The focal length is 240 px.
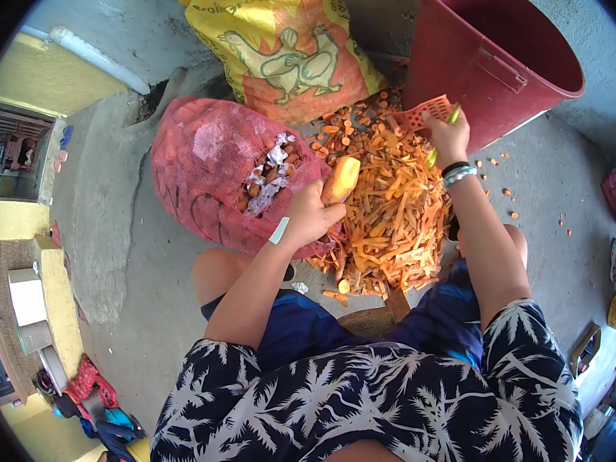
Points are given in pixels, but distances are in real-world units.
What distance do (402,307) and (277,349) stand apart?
349mm

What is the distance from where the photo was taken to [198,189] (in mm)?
636

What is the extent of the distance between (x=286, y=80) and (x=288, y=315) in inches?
22.75

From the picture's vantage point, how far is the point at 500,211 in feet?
2.146

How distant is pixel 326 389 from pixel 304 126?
32.13 inches

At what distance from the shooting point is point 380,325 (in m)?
0.463

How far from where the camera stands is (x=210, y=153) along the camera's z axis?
2.022 feet

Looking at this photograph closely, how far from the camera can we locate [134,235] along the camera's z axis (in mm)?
1012

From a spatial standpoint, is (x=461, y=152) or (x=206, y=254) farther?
(x=206, y=254)

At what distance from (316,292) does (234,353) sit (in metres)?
0.562

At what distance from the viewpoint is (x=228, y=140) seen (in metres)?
0.633

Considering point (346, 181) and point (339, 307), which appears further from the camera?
point (339, 307)

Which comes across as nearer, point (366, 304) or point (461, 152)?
point (461, 152)

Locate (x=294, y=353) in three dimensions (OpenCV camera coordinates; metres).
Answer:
(-0.023, 0.198, 0.347)

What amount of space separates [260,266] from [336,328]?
222 millimetres

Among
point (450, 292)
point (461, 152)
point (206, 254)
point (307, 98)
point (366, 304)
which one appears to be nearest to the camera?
point (461, 152)

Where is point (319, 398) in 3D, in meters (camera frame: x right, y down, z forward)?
(0.009, 0.161, 0.186)

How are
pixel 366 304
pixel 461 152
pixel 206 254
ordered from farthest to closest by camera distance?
pixel 366 304, pixel 206 254, pixel 461 152

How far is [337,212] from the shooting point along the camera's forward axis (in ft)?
1.010

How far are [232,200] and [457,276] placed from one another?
59.7 centimetres

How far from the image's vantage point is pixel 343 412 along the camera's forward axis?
17.0 centimetres

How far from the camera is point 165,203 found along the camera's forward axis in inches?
27.32

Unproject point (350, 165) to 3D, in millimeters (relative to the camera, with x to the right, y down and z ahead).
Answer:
(60, -93, 322)
